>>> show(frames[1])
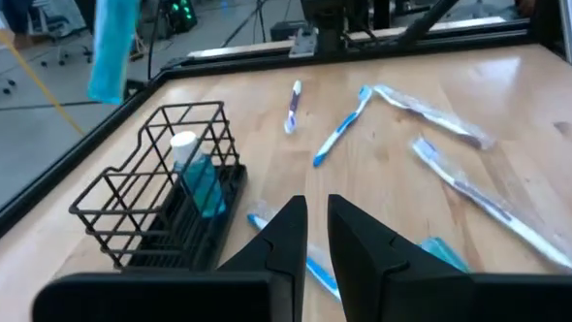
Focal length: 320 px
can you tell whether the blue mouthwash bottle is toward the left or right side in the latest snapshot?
left
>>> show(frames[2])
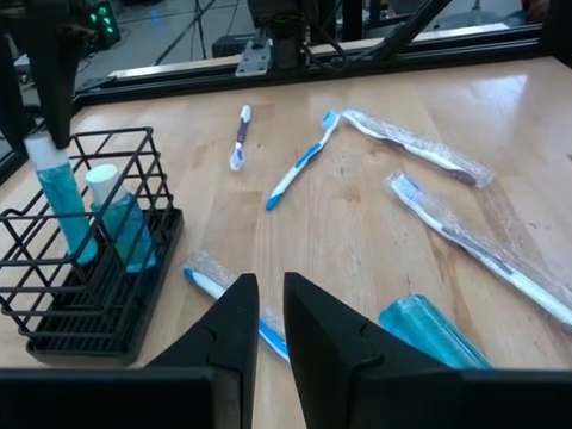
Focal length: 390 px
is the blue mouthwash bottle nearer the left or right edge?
left
